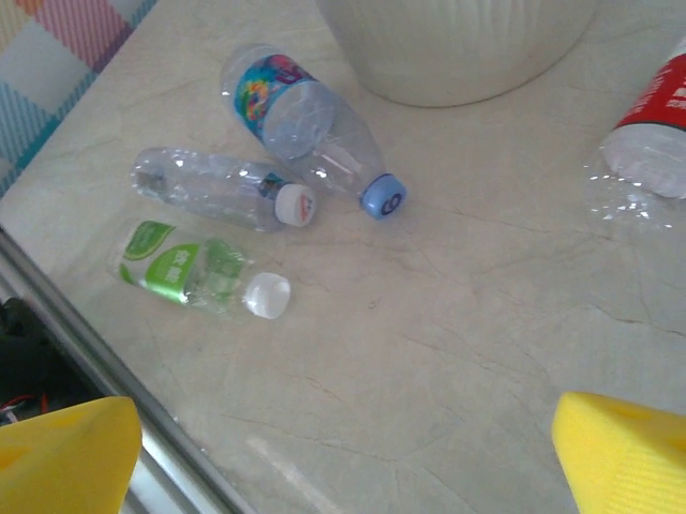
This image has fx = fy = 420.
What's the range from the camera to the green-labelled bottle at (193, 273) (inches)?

Roughly 12.2 inches.

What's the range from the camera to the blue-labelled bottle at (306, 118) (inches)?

Roughly 12.4 inches.

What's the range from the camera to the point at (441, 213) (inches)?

Roughly 12.4 inches.

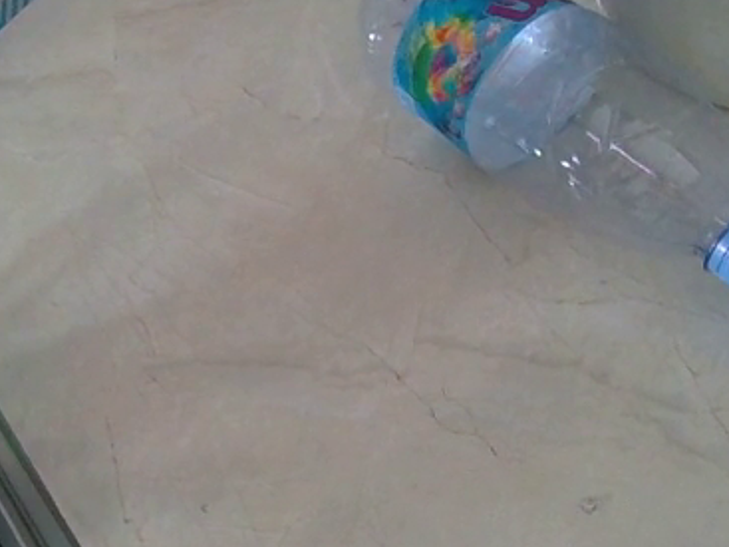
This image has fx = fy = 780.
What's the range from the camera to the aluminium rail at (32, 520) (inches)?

Roughly 13.3 inches.

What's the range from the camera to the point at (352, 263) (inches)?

Roughly 14.1 inches.

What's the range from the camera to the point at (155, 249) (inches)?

Roughly 15.7 inches.

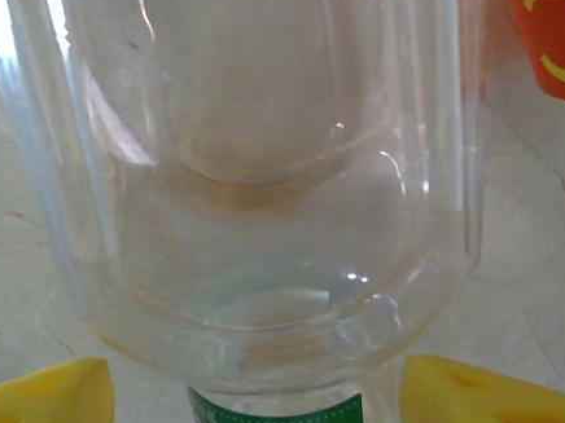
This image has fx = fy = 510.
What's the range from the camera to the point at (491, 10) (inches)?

Roughly 4.4 inches.

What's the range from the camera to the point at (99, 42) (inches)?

Roughly 4.2 inches.

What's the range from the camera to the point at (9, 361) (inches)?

Roughly 4.9 inches.

